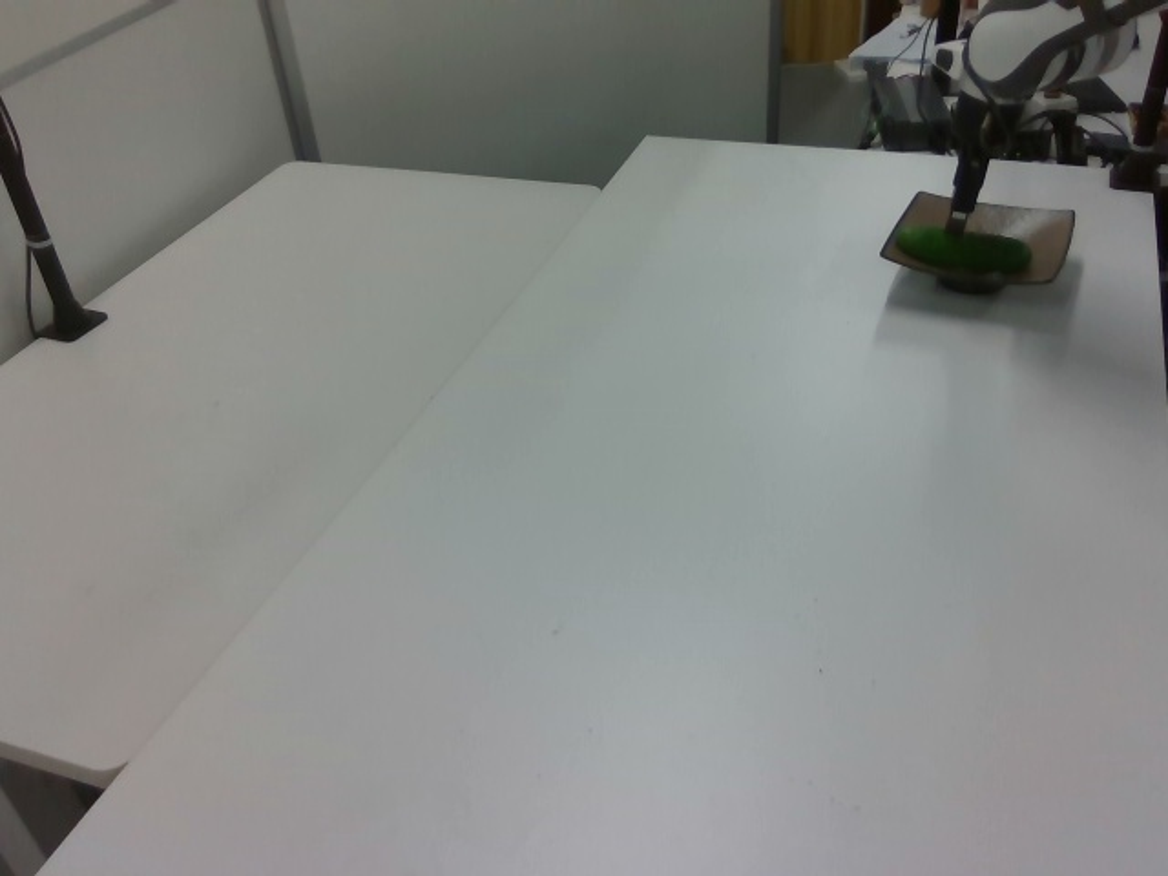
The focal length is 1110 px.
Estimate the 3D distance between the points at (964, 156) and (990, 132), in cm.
5.1
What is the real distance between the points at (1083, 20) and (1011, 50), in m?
0.075
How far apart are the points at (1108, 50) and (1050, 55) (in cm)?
10.0
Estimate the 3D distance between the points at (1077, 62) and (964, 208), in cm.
22.9
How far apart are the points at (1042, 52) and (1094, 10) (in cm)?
6.3
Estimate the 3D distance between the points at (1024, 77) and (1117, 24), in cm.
10.2
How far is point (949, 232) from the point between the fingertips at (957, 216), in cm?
5.5
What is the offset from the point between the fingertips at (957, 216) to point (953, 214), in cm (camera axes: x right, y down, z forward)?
-2.2, 0.8, -5.2
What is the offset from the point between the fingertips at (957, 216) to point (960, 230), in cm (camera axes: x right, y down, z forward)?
-1.2, 2.8, -4.9
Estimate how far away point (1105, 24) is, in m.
1.031
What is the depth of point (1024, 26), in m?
1.090
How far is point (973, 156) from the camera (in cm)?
131.9
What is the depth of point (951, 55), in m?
1.300
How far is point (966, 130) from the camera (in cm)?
130.8
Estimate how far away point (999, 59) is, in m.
1.118
